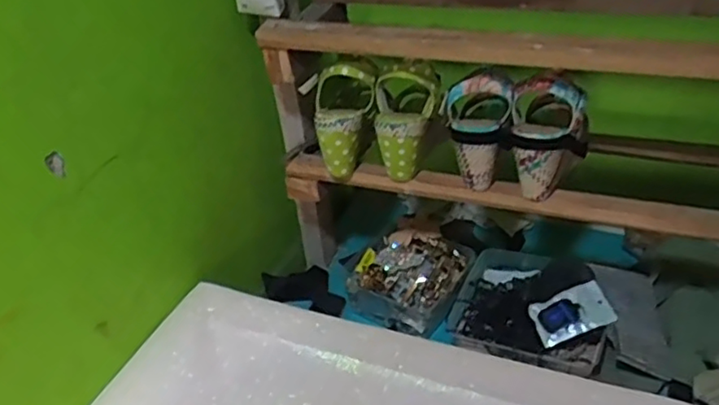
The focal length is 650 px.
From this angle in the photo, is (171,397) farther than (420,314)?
No

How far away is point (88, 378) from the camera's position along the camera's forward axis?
71.9cm

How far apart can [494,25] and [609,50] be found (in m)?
0.243

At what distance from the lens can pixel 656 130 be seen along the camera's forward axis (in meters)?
1.008

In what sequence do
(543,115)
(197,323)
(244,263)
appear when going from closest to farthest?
(197,323)
(543,115)
(244,263)

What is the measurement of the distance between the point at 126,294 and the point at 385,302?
35.6 centimetres

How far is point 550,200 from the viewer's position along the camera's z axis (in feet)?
2.506

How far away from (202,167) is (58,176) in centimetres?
25.0

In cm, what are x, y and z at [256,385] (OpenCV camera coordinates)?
(-11.6, 20.6, 73.8)

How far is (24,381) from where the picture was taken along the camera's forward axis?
640 mm

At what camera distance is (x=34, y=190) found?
62.5 cm

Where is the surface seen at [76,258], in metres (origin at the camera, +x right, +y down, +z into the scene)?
(-0.296, 0.058, 0.685)

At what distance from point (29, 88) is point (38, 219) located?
12.6 centimetres

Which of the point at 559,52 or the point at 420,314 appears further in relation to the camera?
the point at 420,314

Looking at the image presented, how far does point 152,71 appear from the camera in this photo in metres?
0.765

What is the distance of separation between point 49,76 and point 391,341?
1.490 ft

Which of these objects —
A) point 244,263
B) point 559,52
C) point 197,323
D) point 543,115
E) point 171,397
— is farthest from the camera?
point 244,263

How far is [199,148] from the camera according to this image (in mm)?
867

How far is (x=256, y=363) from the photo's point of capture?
2.481ft

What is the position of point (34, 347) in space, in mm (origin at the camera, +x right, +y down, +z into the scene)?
(-322, 144, 647)

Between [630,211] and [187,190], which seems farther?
[187,190]

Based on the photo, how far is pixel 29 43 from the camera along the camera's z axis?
0.597m

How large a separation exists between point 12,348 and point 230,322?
0.809 feet
